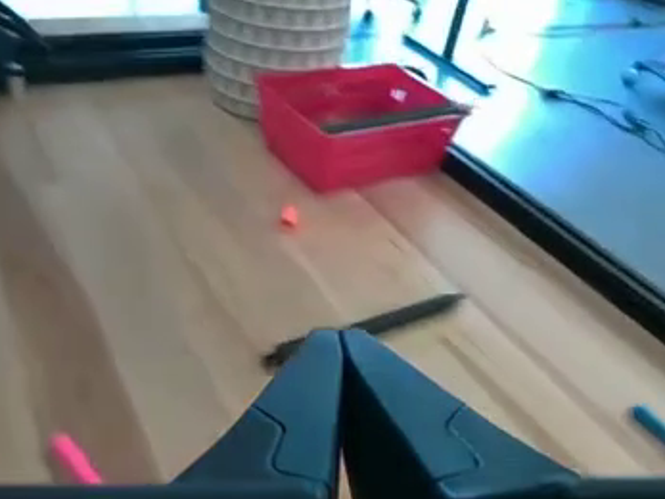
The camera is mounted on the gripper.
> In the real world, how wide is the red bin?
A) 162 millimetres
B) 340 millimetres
A
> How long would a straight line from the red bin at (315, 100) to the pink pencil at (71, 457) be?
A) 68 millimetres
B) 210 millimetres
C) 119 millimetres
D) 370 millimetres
D
